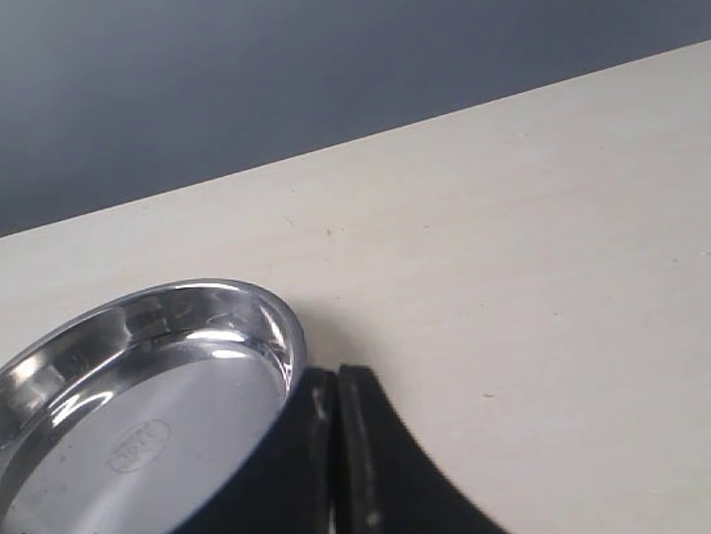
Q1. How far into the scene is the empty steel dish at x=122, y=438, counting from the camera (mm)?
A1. About 360mm.

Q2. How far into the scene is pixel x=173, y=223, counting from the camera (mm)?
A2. About 584mm.

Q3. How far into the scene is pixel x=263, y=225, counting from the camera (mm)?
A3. About 534mm.

